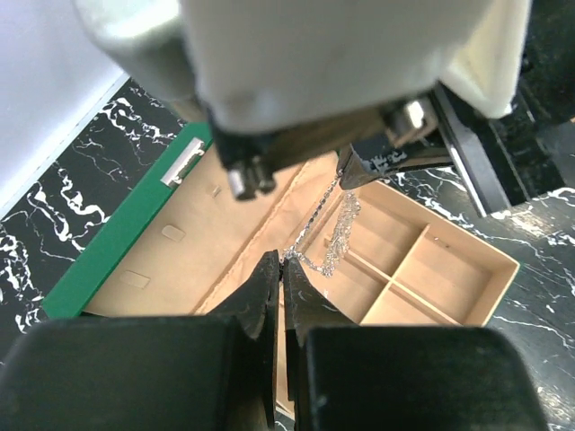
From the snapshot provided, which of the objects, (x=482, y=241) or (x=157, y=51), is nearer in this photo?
(x=157, y=51)

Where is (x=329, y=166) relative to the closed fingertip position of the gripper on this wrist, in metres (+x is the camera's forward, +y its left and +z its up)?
(0.191, -0.041, 0.070)

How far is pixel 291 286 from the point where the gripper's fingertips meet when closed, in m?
0.05

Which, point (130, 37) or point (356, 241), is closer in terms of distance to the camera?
point (130, 37)

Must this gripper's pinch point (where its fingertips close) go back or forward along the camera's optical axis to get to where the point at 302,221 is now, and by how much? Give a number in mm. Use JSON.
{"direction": "forward", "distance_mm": 197}

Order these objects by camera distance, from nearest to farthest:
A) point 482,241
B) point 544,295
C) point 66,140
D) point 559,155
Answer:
point 559,155 → point 482,241 → point 544,295 → point 66,140

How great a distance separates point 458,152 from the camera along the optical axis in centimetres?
7.4

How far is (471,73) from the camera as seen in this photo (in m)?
0.06

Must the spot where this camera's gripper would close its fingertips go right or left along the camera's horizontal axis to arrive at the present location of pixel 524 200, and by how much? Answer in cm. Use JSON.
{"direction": "right", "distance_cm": 4.9}

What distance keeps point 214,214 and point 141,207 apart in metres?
0.07

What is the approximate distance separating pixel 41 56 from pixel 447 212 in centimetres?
53.2

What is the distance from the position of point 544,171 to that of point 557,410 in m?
0.37

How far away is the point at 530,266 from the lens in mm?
359

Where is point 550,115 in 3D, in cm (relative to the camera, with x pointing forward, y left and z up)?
(8.1, -6.1, 2.4)

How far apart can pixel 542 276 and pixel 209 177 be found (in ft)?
1.13

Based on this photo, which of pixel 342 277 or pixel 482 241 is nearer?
pixel 482 241

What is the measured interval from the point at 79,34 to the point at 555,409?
68.9 centimetres

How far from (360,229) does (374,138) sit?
1.050 ft

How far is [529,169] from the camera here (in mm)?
71

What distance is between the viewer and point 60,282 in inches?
7.70

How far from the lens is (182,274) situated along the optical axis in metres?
0.27

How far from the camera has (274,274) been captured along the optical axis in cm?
11.4

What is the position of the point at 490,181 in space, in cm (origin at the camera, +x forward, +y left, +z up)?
(7.2, -4.2, 0.8)

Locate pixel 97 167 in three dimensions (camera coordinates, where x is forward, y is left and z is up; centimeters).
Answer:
(48.7, 26.8, 7.2)

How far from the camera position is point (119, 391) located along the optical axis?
30 mm

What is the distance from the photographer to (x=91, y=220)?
0.46 meters

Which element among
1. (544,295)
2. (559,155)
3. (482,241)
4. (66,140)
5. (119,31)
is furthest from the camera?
(66,140)
